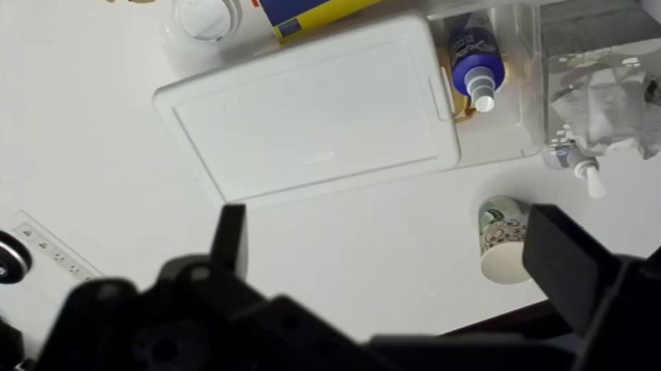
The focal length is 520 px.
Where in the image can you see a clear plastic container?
(530, 86)

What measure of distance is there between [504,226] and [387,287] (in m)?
0.271

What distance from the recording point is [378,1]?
0.602 meters

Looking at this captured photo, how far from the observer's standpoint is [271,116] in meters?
0.598

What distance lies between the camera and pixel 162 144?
0.771 m

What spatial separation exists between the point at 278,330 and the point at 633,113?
0.542 meters

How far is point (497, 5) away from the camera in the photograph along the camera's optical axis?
60.9 centimetres

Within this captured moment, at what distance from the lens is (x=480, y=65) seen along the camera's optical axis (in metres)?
0.523

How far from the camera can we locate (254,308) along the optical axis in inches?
3.81

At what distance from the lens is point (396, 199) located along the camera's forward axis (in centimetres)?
81.3

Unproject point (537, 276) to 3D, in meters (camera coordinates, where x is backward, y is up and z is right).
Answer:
(-0.161, -0.027, 0.061)

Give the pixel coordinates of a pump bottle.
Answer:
[572, 159]

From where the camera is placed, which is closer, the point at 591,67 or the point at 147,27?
the point at 591,67

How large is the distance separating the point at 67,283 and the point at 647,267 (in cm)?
107.1

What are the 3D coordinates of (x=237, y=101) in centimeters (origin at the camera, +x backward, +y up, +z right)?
(-58.6, 9.7, -10.8)

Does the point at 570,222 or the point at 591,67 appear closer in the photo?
the point at 570,222

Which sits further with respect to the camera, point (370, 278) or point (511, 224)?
point (370, 278)

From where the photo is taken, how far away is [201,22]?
2.099 ft

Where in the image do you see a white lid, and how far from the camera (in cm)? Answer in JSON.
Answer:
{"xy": [311, 113], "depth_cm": 59.1}

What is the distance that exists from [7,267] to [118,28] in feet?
1.869
